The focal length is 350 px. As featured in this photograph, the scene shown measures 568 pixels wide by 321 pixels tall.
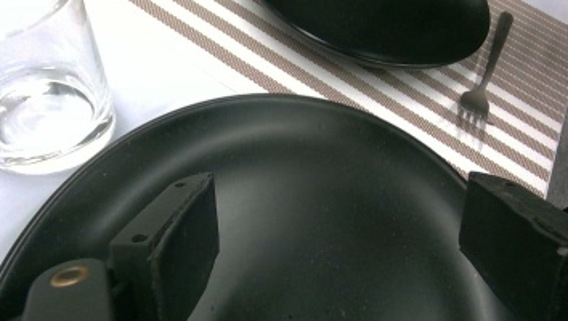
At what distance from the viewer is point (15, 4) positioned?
164mm

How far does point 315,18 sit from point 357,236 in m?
0.176

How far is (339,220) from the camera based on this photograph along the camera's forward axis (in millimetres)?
171

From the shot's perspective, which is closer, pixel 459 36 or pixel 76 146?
pixel 76 146

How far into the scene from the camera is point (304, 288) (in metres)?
0.153

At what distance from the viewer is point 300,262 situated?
15.9 centimetres

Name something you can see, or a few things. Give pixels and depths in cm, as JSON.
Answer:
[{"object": "fork", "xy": [494, 53], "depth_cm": 29.7}]

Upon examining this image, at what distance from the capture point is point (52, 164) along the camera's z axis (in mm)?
178

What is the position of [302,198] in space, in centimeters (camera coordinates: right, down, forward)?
(1.0, 1.9, 17.5)

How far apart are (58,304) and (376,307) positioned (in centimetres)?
13.1

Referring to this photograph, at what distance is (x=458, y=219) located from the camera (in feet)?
0.555

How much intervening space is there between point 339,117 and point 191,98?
0.307ft

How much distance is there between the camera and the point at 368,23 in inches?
10.89

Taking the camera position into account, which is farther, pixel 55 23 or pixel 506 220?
pixel 55 23

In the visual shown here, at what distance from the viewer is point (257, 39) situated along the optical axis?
256 mm

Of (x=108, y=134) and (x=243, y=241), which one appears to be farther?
(x=108, y=134)

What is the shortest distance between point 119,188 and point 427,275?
5.74 inches

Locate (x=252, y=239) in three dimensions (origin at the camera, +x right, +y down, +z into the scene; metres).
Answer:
(-0.014, 0.037, 0.161)
